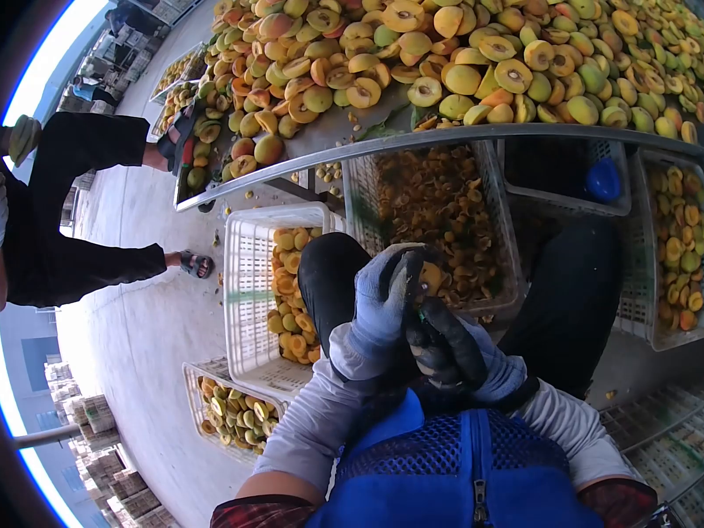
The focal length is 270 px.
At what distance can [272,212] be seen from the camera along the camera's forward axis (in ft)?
2.377

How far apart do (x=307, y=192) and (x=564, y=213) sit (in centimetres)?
75.7

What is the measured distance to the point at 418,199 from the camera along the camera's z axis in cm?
77.3

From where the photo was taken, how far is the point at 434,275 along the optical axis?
28.5 cm

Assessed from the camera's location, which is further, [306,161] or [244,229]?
[244,229]

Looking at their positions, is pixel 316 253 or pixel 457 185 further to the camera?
pixel 457 185

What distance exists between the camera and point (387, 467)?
0.650ft

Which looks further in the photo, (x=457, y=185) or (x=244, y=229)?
(x=244, y=229)

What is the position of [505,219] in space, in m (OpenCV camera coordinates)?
(0.311, -0.094, 0.486)

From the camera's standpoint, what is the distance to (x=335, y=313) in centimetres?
42.4

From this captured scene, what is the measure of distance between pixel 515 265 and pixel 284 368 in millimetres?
788

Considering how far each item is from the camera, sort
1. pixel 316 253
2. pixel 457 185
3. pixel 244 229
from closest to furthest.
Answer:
pixel 316 253, pixel 457 185, pixel 244 229

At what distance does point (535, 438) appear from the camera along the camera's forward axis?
0.175 m

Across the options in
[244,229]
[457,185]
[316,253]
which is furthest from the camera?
[244,229]

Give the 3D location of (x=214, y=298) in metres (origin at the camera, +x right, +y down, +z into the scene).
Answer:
(-0.685, 0.163, 1.202)

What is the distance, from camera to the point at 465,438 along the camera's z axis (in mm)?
193

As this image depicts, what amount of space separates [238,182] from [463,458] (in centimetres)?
58.6

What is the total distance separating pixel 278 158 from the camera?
1.796ft

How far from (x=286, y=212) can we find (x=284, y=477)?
634 mm

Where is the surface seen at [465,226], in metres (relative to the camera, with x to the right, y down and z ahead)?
(0.292, -0.099, 0.651)

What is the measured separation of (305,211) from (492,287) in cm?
53.5

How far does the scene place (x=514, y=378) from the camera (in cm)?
23.0

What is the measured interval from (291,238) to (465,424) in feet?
2.625
